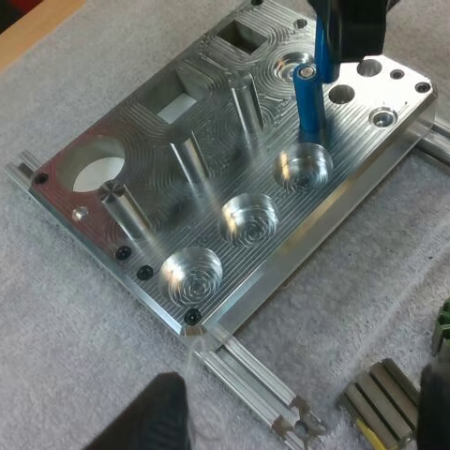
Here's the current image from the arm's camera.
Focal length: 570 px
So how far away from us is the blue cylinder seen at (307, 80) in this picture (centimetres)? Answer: Close to 34.2 cm.
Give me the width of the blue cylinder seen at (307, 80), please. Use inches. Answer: Best guess: 0.7 in.
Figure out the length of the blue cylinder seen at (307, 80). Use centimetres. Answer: Estimated 4.6 cm.
